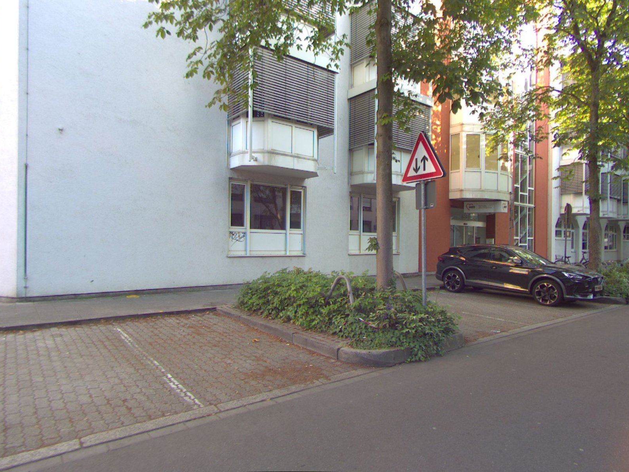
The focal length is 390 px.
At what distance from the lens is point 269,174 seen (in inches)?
456

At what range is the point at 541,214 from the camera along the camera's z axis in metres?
24.8

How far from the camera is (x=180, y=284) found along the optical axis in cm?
987

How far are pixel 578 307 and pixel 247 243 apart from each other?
8.71 metres

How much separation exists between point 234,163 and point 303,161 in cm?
194

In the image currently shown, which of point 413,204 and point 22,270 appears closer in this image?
point 413,204

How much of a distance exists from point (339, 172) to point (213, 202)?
192 inches

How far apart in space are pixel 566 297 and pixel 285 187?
28.5ft

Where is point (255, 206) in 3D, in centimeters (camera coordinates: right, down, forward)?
(-226, -109, 1472)

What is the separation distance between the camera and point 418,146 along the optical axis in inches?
245

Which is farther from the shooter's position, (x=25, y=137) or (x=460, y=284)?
(x=460, y=284)

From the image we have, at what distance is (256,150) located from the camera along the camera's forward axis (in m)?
10.2

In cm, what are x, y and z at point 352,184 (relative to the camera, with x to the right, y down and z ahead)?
(135, -176, 1388)

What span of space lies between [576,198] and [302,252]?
2118 cm

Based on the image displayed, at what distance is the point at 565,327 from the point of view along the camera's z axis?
745 cm

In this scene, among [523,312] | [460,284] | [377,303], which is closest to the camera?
[377,303]

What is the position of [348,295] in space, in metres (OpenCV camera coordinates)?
(0.51, 0.87, 5.94)

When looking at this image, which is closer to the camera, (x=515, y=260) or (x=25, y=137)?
(x=25, y=137)

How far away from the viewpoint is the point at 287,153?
10.6 metres

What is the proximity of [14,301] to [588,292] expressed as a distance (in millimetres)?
13833

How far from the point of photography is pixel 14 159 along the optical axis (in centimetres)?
763

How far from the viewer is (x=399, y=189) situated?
609 inches

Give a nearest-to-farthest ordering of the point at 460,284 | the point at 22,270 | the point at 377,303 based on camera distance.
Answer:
1. the point at 377,303
2. the point at 22,270
3. the point at 460,284
